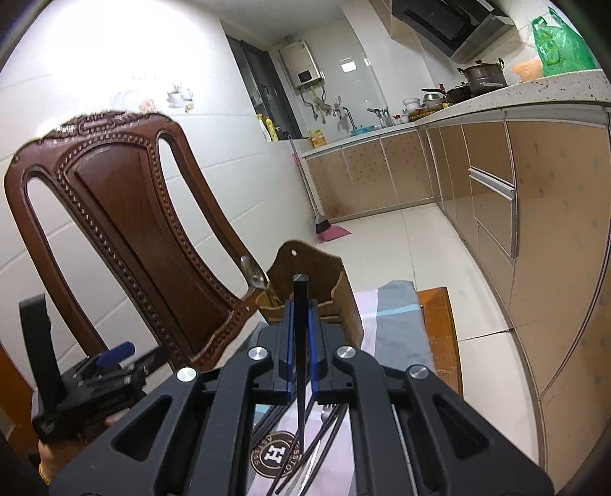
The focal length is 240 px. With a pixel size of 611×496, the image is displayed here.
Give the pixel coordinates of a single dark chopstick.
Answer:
(301, 363)

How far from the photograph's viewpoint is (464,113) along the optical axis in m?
0.623

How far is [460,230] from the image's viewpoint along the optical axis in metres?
1.238

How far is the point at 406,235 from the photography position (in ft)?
5.379

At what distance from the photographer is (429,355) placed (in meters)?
0.286

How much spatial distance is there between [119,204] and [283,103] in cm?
256.9

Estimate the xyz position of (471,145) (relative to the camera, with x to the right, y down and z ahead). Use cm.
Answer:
(68.8, -41.7, 70.8)

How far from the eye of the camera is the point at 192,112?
952 millimetres

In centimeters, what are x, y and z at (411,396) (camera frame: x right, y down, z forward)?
(3.3, 4.5, 5.5)

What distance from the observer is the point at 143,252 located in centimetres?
32.9

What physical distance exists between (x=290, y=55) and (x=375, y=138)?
1474 millimetres

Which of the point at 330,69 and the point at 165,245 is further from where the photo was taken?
the point at 330,69

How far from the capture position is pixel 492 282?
769 mm

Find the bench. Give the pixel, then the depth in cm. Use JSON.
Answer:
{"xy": [439, 317], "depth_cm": 35.4}

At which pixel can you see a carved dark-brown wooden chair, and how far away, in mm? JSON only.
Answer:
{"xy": [126, 214], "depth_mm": 319}

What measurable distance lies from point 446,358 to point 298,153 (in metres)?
2.083

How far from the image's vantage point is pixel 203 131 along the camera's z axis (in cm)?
102.1

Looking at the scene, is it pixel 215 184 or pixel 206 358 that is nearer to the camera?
pixel 206 358

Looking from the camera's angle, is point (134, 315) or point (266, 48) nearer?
point (134, 315)

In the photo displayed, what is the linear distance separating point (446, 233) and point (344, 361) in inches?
66.80
